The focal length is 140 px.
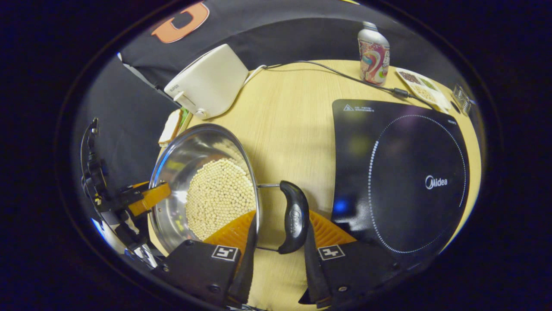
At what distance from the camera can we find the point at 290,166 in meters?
0.209

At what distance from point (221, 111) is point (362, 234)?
37.7 centimetres

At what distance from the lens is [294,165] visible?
207 millimetres

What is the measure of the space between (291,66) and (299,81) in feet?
0.373

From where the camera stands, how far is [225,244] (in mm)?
75

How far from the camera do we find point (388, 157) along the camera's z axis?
12.3 cm

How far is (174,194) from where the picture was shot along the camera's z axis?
23.5 centimetres

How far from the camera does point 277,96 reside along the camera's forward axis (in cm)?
28.6

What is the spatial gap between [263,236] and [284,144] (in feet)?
0.556

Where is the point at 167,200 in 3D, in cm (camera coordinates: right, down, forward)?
(-23.9, 10.5, 21.9)

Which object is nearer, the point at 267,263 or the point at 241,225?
the point at 241,225

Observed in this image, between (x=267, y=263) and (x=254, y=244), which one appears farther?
(x=267, y=263)

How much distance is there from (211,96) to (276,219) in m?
0.305

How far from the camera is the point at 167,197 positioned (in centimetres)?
21.9

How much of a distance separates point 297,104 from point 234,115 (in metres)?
0.151

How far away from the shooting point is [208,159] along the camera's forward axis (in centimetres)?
24.7

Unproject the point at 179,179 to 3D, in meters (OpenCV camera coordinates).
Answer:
(-0.212, 0.054, 0.246)

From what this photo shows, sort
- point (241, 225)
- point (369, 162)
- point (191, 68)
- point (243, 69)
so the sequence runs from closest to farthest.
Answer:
point (241, 225) → point (369, 162) → point (191, 68) → point (243, 69)

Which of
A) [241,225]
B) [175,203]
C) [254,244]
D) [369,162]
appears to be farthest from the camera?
[175,203]

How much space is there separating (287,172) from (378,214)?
143 millimetres

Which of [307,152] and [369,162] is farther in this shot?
[307,152]

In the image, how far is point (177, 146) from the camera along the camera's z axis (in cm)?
21.7

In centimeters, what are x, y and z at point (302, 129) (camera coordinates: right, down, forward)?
(4.3, -5.5, 22.8)
